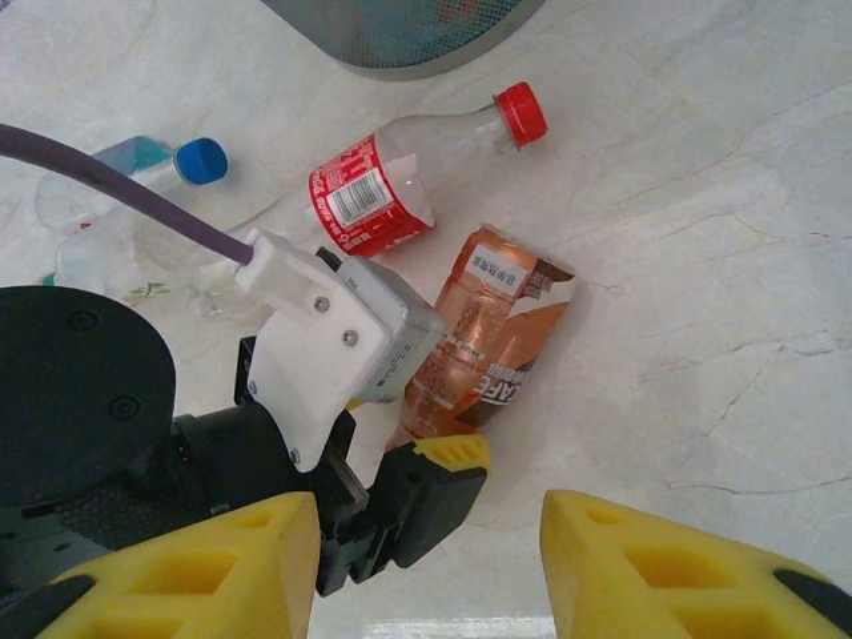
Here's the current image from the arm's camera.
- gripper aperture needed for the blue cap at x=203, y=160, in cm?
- approximately 3.4 cm
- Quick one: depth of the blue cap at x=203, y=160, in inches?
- approximately 14.4 in
